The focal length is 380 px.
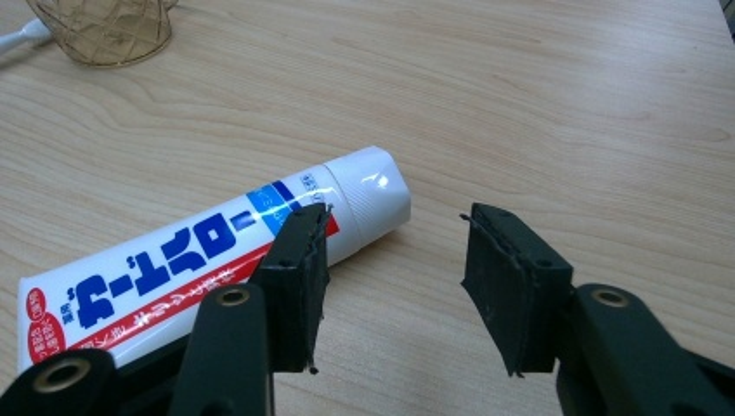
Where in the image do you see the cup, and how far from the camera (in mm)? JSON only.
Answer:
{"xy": [106, 28], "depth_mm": 232}

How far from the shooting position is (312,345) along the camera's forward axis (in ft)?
0.27

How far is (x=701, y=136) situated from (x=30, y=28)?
43.6cm

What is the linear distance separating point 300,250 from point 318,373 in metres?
0.08

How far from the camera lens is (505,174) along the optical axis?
0.20 m

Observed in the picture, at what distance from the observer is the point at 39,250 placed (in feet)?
0.55

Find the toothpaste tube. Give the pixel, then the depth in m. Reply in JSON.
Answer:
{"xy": [175, 260], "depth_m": 0.134}

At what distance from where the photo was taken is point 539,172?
0.20 meters

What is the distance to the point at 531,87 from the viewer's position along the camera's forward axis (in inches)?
9.60

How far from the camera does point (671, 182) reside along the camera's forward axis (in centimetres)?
19.7

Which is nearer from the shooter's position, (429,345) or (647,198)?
(429,345)

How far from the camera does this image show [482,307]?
0.307 ft

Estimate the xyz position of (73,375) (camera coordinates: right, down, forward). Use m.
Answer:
(-0.042, 0.024, 0.054)

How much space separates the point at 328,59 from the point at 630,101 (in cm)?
19.8

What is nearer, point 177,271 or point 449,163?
point 177,271

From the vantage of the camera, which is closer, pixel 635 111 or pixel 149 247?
pixel 149 247

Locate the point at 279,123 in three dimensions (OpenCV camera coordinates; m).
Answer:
(-0.050, -0.048, 0.218)

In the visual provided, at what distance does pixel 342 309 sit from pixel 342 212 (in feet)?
0.14

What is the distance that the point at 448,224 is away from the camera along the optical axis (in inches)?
7.06
